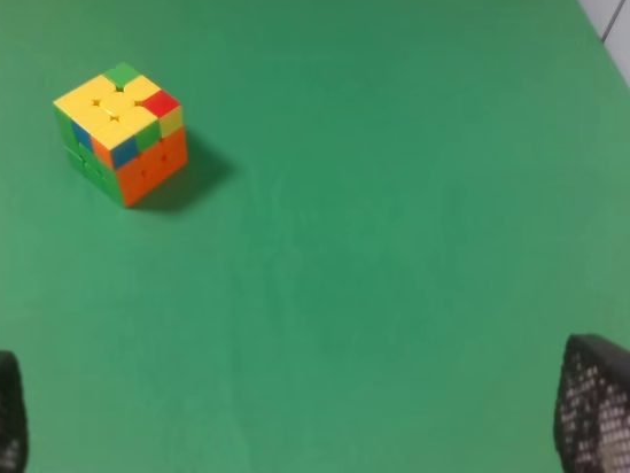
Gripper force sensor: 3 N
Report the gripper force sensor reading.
3 N
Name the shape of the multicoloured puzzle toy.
A cube
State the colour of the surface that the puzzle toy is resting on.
The surface is green.
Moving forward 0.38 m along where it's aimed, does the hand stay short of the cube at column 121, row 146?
no
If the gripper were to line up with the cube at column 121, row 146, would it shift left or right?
Looks like left.
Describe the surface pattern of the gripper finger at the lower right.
It is dark with a speckled pattern of small pale spots.
